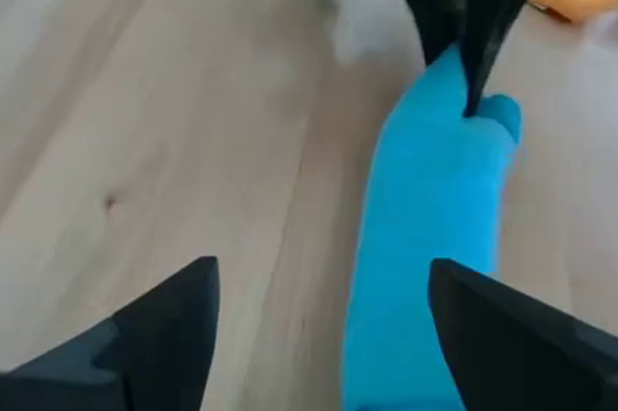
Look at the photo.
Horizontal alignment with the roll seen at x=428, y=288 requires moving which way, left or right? Easy: right.
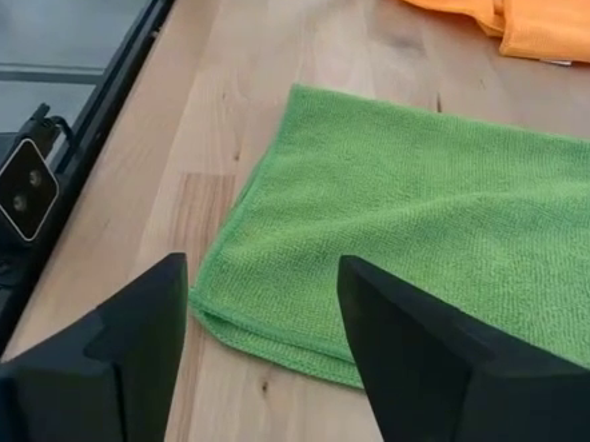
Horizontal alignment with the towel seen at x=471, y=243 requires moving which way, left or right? Easy: right.
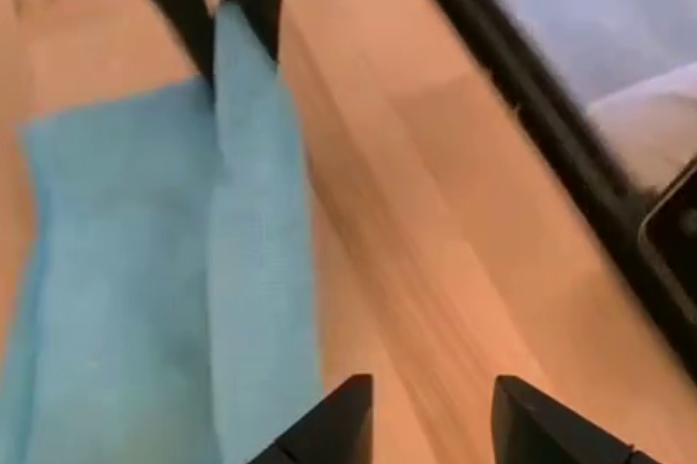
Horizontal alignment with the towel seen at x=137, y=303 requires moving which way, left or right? Easy: left.
